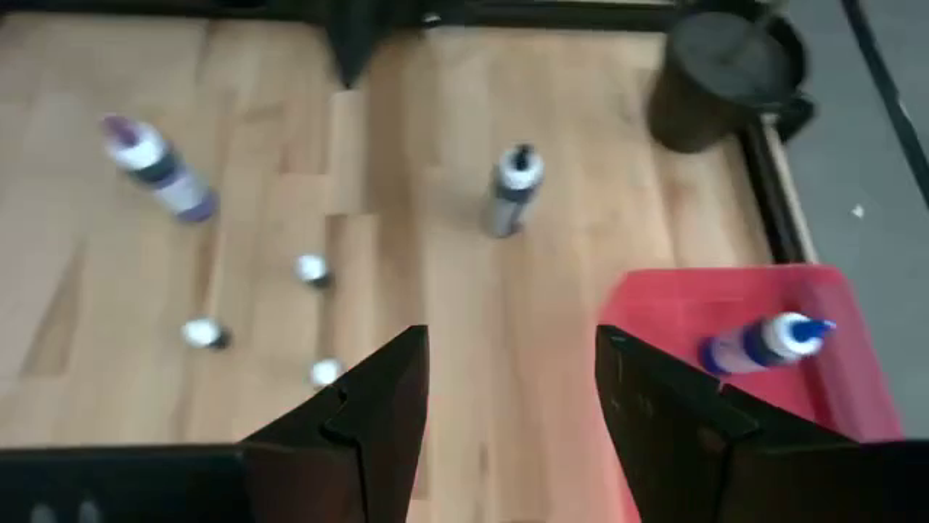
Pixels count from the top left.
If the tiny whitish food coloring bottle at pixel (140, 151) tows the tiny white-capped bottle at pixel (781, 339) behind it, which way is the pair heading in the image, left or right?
Left
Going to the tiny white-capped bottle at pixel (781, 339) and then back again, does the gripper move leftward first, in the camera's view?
No
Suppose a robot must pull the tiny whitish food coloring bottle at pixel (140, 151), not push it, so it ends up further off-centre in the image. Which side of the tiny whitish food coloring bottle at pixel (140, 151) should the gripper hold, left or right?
Left
